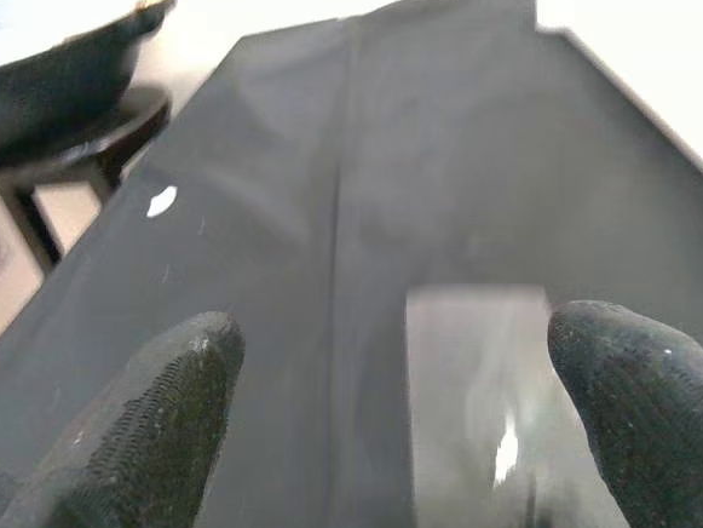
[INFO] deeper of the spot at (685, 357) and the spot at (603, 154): The spot at (603, 154).
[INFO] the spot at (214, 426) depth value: 0.09 metres.
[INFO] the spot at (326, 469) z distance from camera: 0.19 metres.
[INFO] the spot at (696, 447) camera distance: 0.06 metres.
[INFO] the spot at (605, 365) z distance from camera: 0.08 metres.
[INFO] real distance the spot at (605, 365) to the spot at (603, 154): 0.28 metres.
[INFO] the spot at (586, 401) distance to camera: 0.09 metres.
